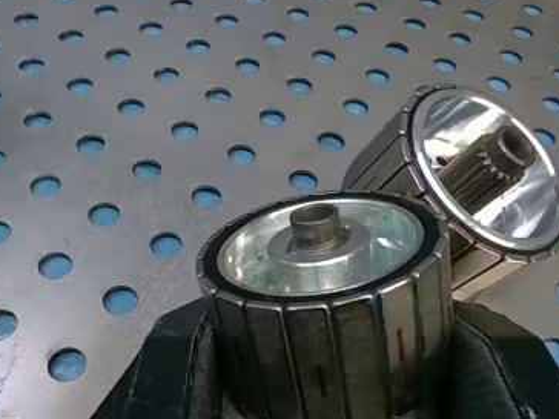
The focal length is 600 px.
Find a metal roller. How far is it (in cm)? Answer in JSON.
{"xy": [326, 287], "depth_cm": 8.1}
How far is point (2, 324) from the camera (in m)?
0.108
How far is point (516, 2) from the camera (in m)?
0.196
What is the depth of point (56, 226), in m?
0.122
